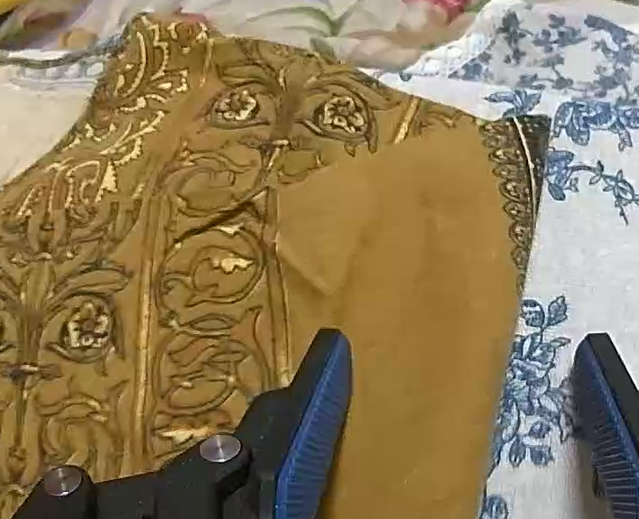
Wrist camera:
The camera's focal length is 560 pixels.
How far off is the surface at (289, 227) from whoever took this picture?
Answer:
15.5 centimeters.
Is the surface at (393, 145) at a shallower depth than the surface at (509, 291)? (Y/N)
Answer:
N.
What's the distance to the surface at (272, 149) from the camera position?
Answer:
17.3 centimeters.
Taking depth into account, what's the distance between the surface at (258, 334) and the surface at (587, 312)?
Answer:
8.3 centimeters.
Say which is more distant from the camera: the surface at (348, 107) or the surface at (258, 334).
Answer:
The surface at (348, 107).
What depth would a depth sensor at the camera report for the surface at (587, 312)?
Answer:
12.7 centimeters.
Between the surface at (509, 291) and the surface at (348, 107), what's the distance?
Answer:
8.3 centimeters.
